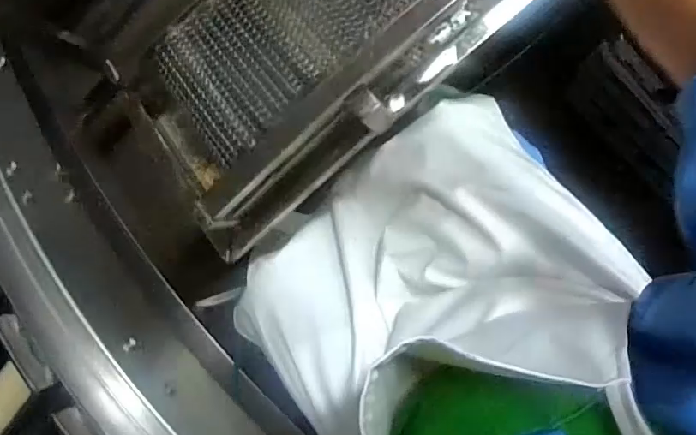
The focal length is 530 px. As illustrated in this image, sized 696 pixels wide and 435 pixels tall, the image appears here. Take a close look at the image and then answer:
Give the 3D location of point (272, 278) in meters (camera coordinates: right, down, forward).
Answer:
(-0.094, 0.077, 0.649)

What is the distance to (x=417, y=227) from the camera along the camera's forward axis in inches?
23.13

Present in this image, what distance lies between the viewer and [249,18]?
0.501 m

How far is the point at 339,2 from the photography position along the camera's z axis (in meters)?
0.484

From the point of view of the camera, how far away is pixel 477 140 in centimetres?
57.0

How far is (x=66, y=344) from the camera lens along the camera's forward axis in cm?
47.4

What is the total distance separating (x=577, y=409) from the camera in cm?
22.9

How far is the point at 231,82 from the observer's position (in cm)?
50.4

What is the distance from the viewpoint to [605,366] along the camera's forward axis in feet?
0.781

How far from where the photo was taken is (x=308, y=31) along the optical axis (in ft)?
1.610
